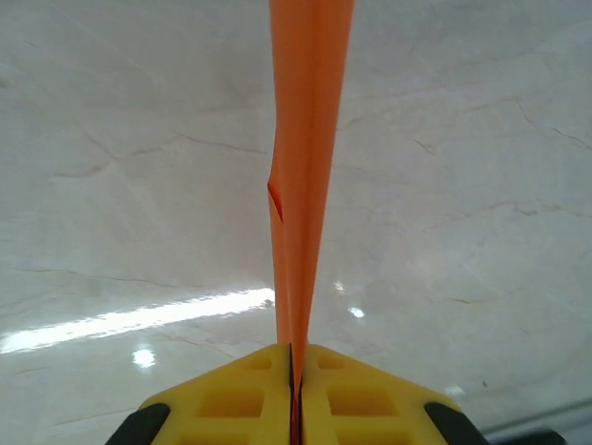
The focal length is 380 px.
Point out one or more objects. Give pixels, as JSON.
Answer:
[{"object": "orange paper", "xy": [308, 135]}]

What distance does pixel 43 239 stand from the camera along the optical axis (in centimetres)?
18.9

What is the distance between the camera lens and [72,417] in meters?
0.215

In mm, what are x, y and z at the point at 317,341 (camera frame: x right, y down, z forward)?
(14, 77, 241)

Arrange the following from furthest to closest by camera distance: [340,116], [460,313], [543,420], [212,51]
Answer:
[543,420]
[460,313]
[340,116]
[212,51]

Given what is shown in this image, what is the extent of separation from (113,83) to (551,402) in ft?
1.277

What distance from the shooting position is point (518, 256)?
0.863 ft

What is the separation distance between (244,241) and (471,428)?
6.65 inches

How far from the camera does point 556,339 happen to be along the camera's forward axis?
0.291 metres

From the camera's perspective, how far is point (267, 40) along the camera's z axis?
0.191 meters

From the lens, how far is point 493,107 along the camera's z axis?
23.1 cm

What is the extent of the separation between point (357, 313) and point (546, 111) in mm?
178

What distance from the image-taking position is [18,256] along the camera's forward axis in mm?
188

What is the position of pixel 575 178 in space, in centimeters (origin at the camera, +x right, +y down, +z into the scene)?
(19.2, -3.0, 25.8)

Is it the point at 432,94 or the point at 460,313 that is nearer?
the point at 432,94

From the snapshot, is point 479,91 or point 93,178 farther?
point 479,91

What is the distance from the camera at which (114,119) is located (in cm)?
18.3

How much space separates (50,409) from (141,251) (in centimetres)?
10.8
